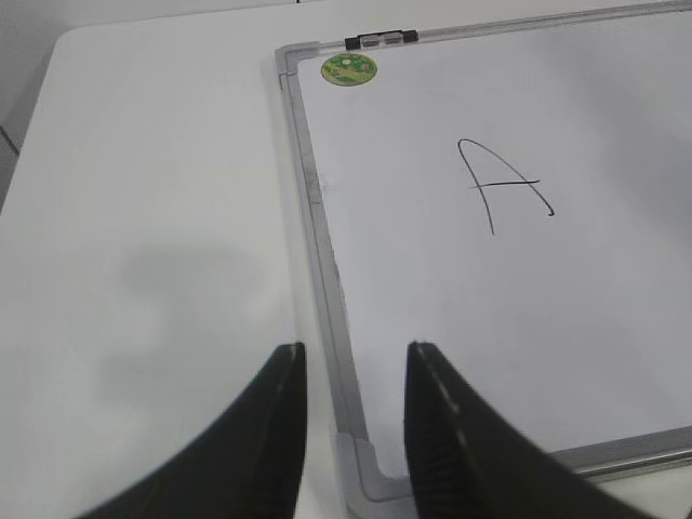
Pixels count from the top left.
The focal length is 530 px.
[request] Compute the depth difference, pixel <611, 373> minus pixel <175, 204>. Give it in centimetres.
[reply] -9.9 cm
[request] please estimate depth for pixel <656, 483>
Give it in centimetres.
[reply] 29.8 cm
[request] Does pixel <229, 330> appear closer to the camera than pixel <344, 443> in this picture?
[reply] No
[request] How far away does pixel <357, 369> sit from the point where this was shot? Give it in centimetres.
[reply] 34.1 cm
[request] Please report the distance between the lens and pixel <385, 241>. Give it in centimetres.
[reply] 40.6 cm
